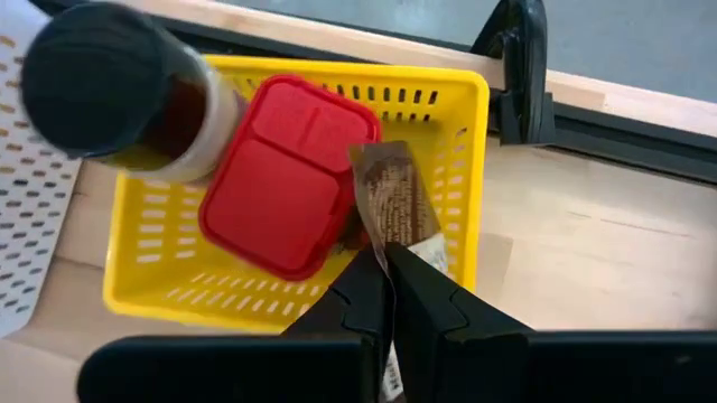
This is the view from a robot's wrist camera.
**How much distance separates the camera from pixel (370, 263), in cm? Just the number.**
9.0

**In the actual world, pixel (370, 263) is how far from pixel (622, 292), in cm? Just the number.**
17.3

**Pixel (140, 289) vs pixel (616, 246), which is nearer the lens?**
pixel (140, 289)

